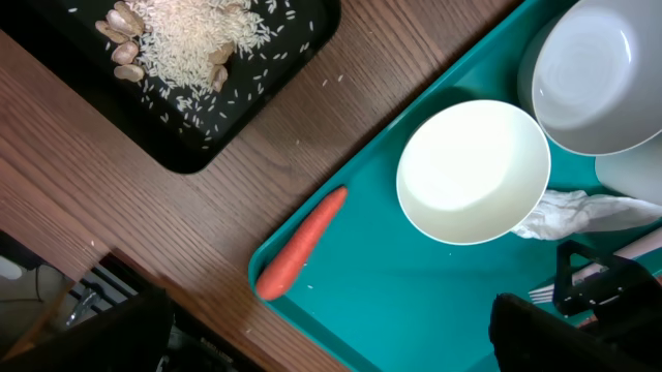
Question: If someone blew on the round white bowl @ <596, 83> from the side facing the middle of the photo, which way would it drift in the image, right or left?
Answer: right

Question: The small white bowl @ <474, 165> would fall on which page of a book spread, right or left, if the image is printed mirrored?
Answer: left

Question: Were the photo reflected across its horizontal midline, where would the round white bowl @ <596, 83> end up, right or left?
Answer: right

